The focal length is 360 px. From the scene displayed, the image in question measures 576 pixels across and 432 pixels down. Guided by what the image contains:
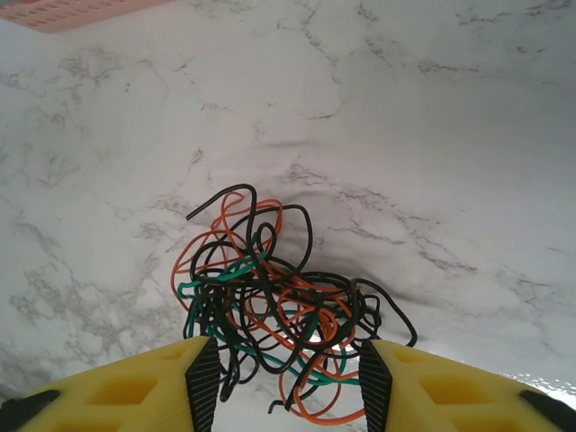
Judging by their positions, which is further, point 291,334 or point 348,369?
point 348,369

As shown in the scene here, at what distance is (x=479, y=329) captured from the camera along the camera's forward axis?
0.188 m

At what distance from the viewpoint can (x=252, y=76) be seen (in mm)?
245

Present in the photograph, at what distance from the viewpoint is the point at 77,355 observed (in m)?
0.365

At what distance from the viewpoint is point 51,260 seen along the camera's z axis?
0.376 meters

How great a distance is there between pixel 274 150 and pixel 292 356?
13.3cm

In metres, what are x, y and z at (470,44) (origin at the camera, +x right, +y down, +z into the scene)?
(0.094, -0.090, 0.182)

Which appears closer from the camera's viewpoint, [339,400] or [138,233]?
[339,400]

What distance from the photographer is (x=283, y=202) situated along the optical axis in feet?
0.786

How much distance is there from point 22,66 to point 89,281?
0.246 m

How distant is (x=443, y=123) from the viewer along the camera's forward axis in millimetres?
190

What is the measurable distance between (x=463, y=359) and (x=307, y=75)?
0.191 metres

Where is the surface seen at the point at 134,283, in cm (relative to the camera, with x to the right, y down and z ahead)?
(-13.7, 5.8, 31.6)

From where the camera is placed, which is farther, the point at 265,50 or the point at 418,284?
the point at 265,50

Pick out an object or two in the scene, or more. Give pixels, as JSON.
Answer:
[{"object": "cables", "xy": [274, 311]}]

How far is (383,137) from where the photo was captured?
0.675 ft

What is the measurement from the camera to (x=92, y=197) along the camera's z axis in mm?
336

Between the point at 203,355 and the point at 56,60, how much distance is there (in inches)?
15.37
